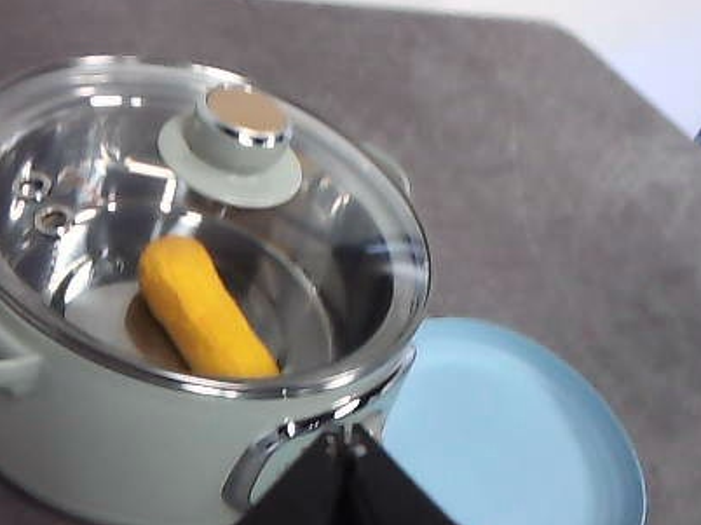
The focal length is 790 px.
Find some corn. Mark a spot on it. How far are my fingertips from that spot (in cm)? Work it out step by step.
Where the fingertips would meet: at (344, 450), depth ≈ 13.3 cm
Corn: at (199, 307), depth ≈ 42.3 cm
Ahead = object depth - fingertip depth = 42.3 - 13.3 = 29.0 cm
Right of the fingertips ≈ -7.7 cm
Down from the fingertips ≈ -1.8 cm
Distance = sqrt(ahead^2 + right^2 + down^2) = sqrt(29.0^2 + (-7.7)^2 + (-1.8)^2) = 30.1 cm
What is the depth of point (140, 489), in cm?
34.1
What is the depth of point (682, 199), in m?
0.905
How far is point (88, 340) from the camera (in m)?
0.310
